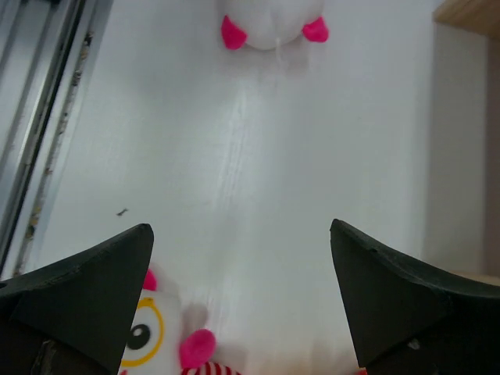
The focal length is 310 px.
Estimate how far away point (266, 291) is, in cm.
36.2
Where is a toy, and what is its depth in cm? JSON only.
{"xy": [262, 23], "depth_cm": 33.0}
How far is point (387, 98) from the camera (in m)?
0.43
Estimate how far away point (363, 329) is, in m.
0.11
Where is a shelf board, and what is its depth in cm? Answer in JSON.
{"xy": [476, 16], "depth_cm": 44.8}
